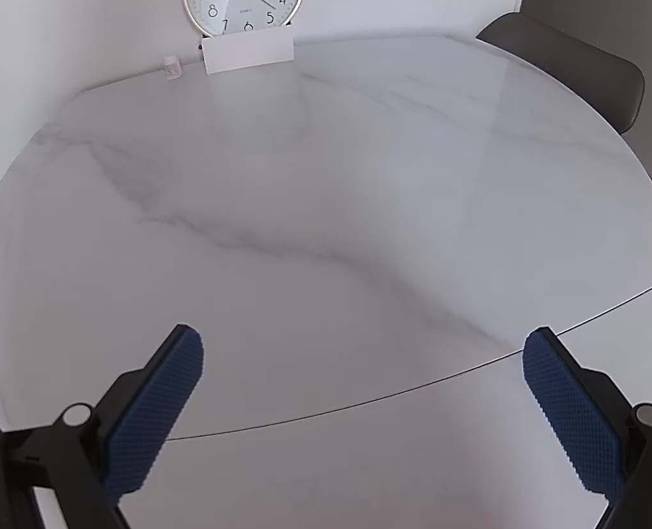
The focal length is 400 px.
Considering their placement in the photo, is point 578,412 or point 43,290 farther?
point 43,290

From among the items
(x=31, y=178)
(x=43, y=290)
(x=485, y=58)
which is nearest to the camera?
(x=43, y=290)

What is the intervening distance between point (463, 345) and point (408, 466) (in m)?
0.142

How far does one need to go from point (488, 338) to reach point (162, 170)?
0.513 m

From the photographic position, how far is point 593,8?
1496 millimetres

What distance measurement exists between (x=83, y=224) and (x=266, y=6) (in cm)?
55.3

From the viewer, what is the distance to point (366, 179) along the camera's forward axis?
544 millimetres

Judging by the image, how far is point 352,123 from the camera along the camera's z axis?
621 mm

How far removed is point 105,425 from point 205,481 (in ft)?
1.030

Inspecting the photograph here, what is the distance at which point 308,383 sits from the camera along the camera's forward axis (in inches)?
15.04

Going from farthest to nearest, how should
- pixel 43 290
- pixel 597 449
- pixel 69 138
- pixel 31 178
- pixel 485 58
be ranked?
pixel 485 58 > pixel 69 138 > pixel 31 178 > pixel 43 290 > pixel 597 449

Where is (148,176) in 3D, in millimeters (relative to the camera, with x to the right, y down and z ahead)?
(-279, -131, 562)

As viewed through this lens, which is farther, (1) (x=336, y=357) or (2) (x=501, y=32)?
(2) (x=501, y=32)

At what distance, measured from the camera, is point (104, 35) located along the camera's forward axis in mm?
652

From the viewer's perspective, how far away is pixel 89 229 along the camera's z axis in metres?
0.503

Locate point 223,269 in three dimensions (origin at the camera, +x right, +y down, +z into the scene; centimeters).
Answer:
(-12.2, 0.8, 46.1)

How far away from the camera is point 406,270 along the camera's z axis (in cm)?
45.4

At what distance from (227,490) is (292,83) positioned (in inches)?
26.57

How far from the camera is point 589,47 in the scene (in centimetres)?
72.0

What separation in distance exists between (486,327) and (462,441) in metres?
0.131

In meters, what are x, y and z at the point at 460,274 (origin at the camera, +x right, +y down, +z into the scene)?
(0.157, 0.013, 0.448)

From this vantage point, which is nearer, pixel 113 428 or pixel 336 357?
pixel 113 428

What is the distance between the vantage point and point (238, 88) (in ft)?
2.289
